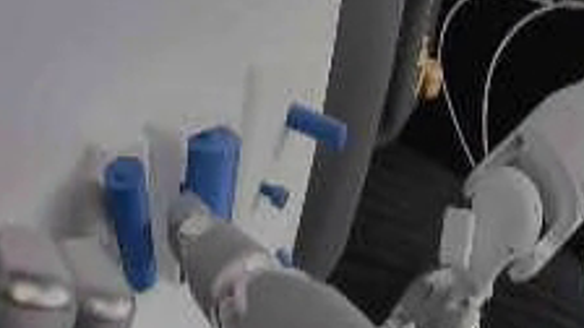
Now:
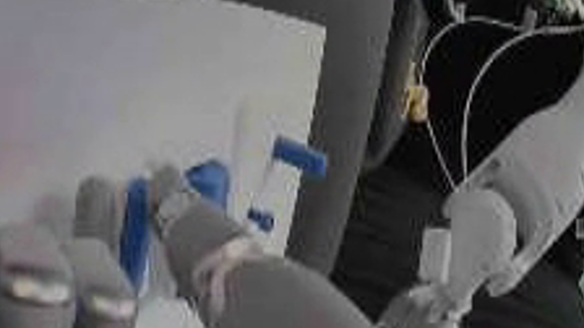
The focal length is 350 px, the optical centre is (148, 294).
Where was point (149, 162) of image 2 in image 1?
[150, 128]
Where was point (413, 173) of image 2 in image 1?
[428, 150]
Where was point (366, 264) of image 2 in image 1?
[382, 243]
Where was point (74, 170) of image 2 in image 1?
[69, 142]
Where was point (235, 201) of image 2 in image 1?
[246, 174]
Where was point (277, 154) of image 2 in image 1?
[291, 123]
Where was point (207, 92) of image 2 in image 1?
[216, 53]
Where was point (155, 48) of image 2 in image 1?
[156, 2]
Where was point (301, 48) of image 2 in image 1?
[315, 9]
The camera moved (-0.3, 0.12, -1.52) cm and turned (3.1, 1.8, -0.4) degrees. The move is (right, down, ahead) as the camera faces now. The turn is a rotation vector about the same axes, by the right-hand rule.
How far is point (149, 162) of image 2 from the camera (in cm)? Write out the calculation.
Match in image 1: (150, 128)
Lens distortion: too large to triangulate
Depth: about 16.5 cm
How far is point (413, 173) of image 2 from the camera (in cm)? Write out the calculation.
Match in image 1: (428, 150)
Lens distortion: too large to triangulate
Depth: about 243.2 cm
